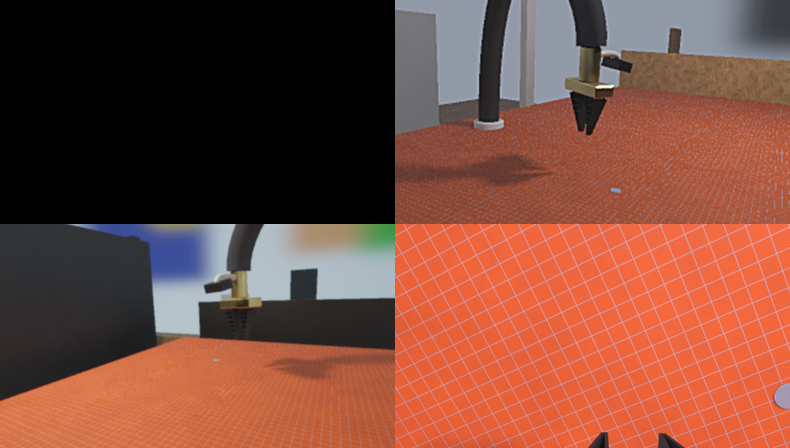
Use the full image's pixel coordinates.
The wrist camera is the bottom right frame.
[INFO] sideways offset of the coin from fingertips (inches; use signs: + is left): -4.7
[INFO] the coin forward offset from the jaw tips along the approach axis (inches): 3.1
